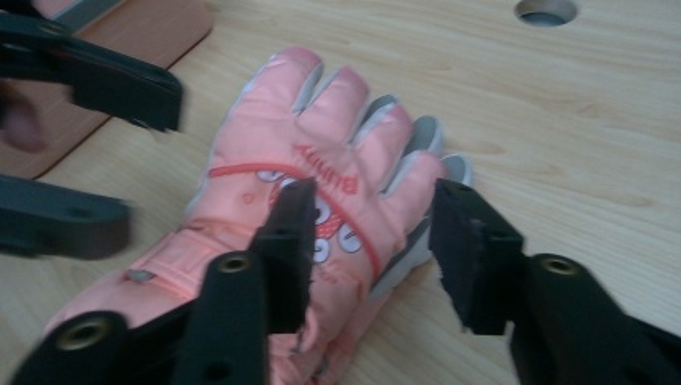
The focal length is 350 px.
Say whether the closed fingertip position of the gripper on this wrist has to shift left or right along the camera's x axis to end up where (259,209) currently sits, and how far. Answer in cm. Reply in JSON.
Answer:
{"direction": "left", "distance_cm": 4.1}

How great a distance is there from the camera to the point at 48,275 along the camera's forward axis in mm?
241

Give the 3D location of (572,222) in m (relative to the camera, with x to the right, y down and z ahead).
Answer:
(0.134, 0.017, 0.199)

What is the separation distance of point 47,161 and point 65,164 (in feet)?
0.039

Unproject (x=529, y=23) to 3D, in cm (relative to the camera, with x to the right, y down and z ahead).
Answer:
(16.5, -14.7, 30.2)

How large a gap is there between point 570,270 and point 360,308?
11.2 centimetres

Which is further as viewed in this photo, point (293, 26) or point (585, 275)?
point (293, 26)

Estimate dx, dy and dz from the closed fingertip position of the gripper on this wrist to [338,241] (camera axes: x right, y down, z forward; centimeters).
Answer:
(-1.0, 1.3, 2.8)

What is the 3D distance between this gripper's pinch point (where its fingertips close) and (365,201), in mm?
39

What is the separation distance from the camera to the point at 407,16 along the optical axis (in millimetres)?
332

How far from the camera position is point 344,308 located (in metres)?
0.137

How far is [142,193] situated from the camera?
0.267 metres

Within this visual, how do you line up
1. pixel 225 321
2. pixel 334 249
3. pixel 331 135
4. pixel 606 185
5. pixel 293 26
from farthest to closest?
1. pixel 293 26
2. pixel 606 185
3. pixel 331 135
4. pixel 334 249
5. pixel 225 321

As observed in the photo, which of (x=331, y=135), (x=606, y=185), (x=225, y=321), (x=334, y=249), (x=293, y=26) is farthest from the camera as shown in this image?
(x=293, y=26)

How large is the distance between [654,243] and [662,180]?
0.144ft

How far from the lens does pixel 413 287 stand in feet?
0.639

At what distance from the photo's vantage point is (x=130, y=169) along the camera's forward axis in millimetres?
283

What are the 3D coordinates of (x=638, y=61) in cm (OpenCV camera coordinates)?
(22.0, -9.6, 25.5)

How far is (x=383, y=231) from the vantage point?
0.489ft

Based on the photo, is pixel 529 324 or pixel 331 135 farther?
pixel 331 135

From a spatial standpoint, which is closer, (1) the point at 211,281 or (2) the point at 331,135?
(1) the point at 211,281

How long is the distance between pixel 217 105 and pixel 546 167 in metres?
0.263

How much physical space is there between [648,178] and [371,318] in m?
0.184

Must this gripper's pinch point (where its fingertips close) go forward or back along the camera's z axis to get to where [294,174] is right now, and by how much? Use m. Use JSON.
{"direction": "forward", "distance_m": 0.027}

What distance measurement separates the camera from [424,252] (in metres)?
0.185

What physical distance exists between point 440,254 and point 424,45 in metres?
0.261

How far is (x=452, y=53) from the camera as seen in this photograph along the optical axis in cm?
29.3
